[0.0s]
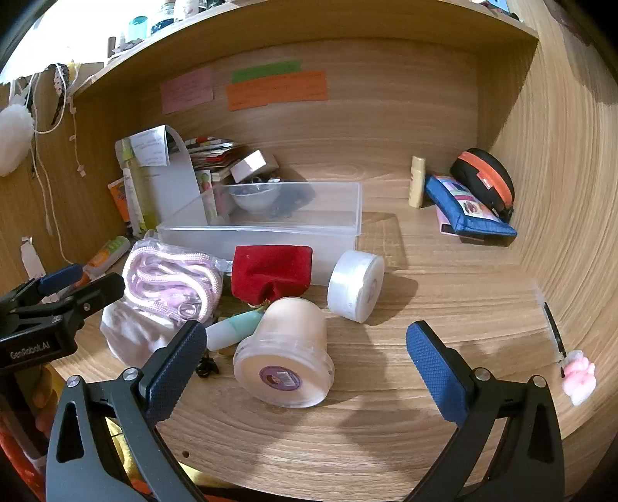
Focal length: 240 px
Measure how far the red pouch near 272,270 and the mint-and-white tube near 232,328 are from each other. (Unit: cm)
Approximately 6.5 cm
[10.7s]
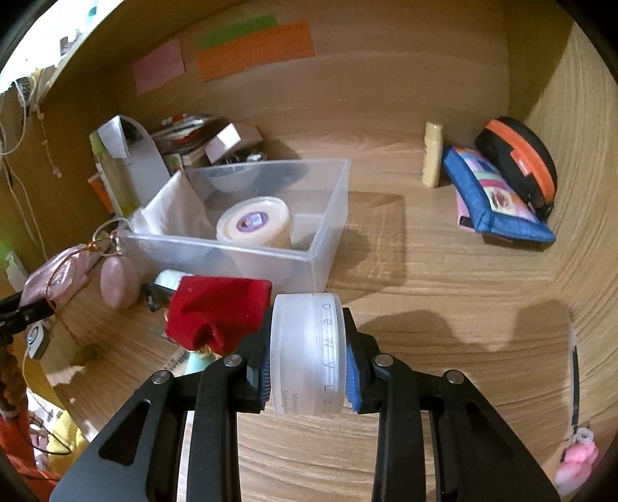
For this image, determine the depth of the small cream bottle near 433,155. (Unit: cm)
Approximately 28.6 cm
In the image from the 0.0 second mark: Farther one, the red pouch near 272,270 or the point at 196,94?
The point at 196,94
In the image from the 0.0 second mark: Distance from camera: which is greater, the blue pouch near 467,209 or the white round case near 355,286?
The blue pouch
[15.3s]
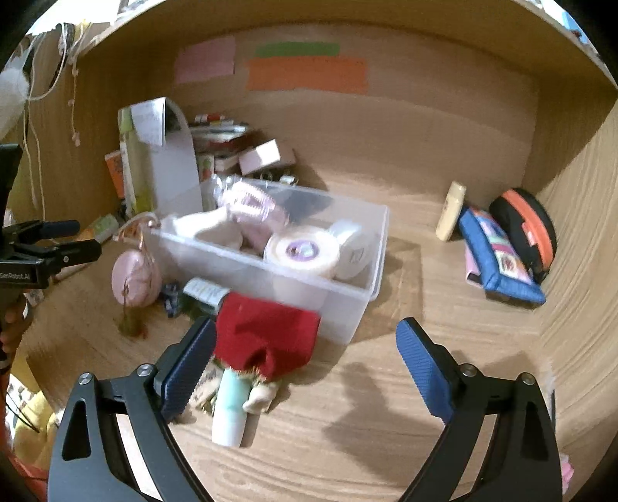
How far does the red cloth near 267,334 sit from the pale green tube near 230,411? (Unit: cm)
Approximately 6.6 cm
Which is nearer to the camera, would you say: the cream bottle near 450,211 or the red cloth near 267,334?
The red cloth
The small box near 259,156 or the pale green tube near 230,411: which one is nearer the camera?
The pale green tube
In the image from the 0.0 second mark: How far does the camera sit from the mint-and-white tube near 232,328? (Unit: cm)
Approximately 19.4 cm
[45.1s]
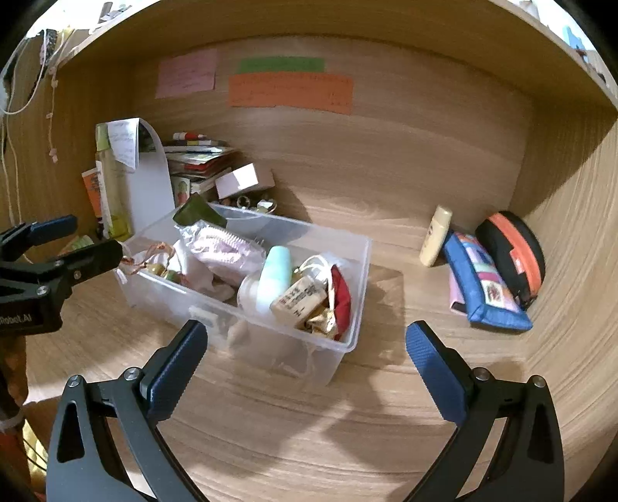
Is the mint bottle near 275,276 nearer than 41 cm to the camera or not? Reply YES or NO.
YES
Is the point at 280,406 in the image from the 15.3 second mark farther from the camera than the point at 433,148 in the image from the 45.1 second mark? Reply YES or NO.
NO
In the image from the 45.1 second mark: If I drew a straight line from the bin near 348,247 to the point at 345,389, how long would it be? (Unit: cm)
Approximately 16.3 cm
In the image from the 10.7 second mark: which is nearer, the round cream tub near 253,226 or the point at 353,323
The point at 353,323
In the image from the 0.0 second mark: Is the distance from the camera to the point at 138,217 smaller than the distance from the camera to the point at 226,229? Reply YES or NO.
NO
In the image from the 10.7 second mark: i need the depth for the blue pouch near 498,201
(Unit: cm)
Approximately 18.7 cm
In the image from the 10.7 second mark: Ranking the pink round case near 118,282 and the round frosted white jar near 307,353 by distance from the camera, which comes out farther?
The pink round case
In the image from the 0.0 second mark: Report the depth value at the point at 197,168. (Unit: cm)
Approximately 39.2 cm
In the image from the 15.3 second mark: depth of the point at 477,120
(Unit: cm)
Approximately 26.7 cm
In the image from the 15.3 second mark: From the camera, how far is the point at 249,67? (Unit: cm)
Approximately 32.0 cm
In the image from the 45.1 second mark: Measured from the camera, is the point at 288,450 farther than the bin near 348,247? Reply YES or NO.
NO
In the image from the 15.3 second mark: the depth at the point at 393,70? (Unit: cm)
Approximately 27.0 cm
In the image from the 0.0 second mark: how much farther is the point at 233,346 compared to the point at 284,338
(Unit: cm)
Approximately 6.0 cm
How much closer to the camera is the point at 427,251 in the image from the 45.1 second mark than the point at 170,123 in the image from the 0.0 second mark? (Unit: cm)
8.6 cm
